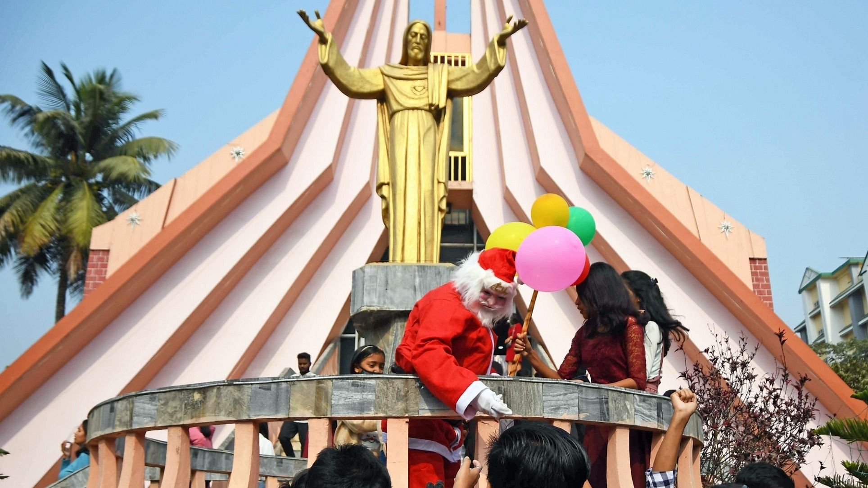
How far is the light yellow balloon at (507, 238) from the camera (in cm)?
475.8
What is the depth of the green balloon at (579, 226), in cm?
502.0
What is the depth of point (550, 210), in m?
4.828
